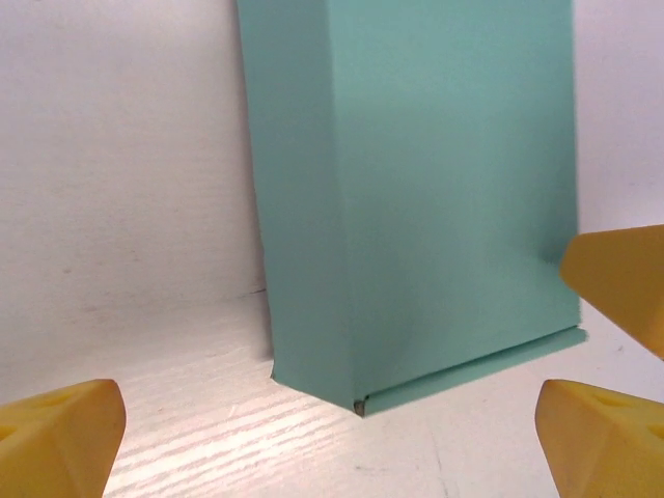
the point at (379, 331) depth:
10.8 centimetres
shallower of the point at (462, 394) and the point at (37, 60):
The point at (37, 60)
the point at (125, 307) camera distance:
11.7 centimetres
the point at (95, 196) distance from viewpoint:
11.3 centimetres
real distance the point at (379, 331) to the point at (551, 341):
7.5 centimetres
